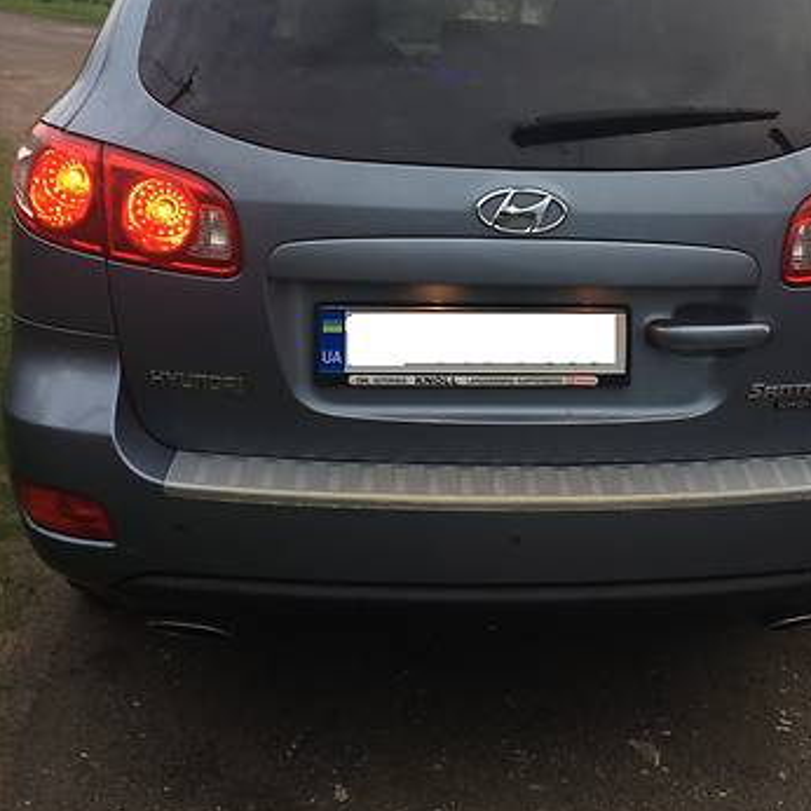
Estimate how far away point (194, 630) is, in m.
2.250
